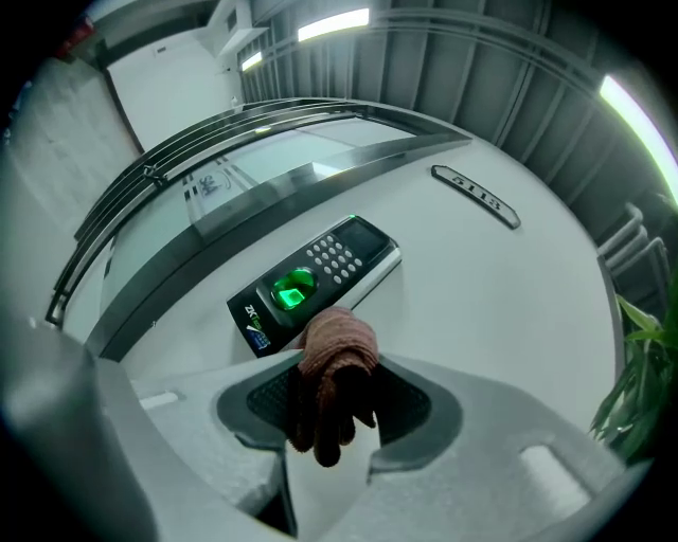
What's the camera depth reading for the point at column 346, row 291? Report lengths in inches. Roughly is fine. -> approximately 5 inches
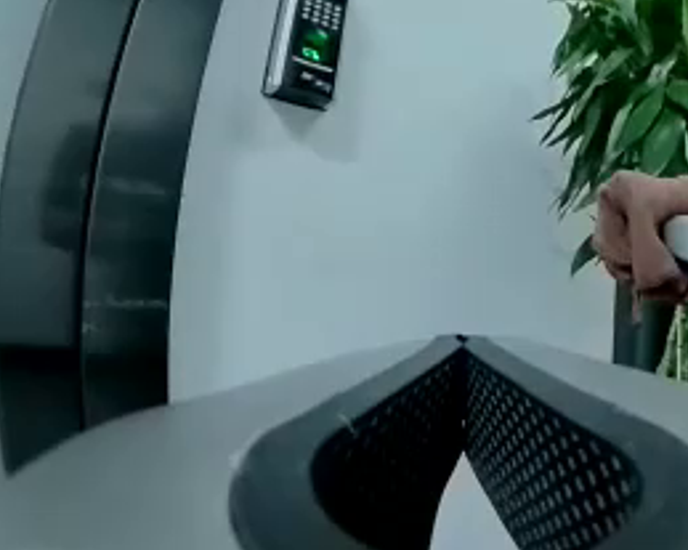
What's the camera depth reading for the point at column 102, row 104? Report lengths in inches. Roughly is fine. -> approximately 15 inches
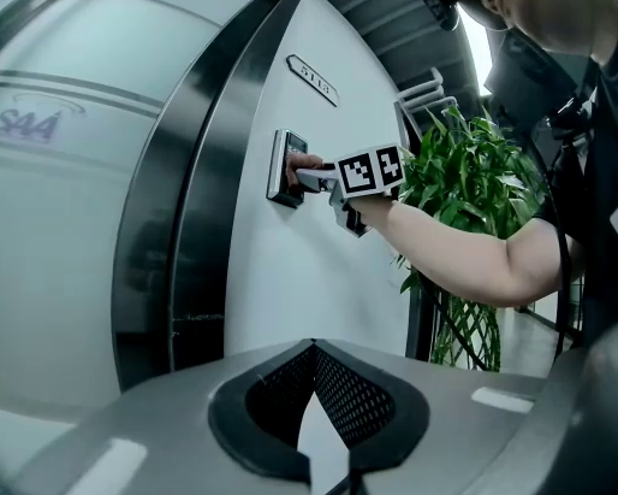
What's the camera depth reading for the point at column 320, row 253? Report lengths in inches. Roughly is fine. -> approximately 19 inches
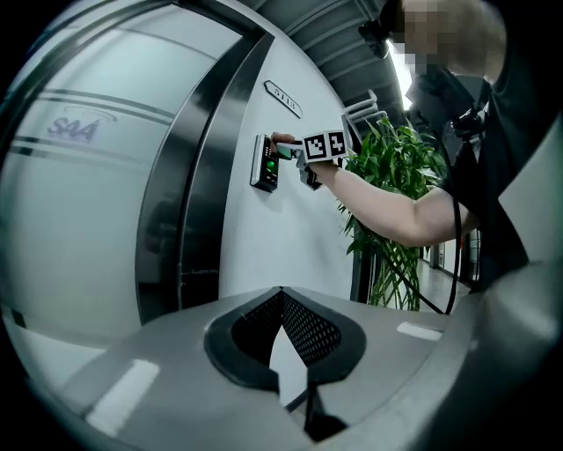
What's the camera depth reading for the point at column 306, row 248? Report lengths in inches. Roughly is fine. -> approximately 21 inches
